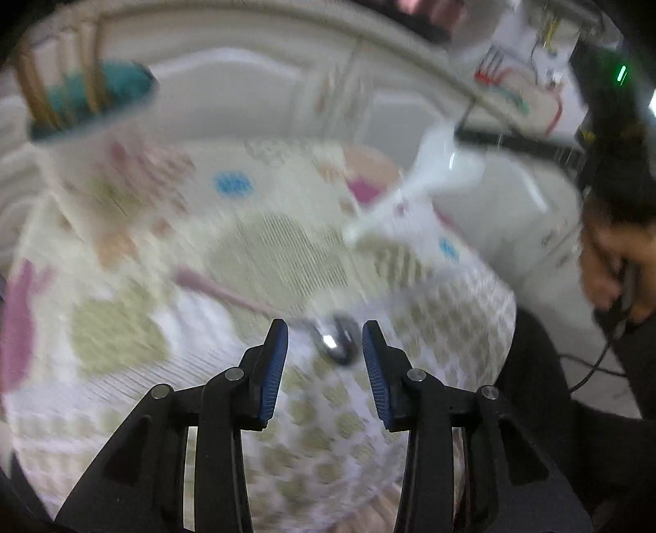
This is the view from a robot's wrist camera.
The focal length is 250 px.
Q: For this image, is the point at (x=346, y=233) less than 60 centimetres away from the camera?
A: Yep
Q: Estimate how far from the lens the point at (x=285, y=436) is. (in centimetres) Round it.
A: Roughly 13 centimetres from the viewpoint.
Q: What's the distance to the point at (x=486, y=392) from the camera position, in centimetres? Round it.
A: Looks like 6 centimetres.
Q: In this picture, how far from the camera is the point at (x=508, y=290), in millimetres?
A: About 317 millimetres.
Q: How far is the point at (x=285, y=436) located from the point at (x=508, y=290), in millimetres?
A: Roughly 369 millimetres in a straight line.
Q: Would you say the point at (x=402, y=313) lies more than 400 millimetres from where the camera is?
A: Nope
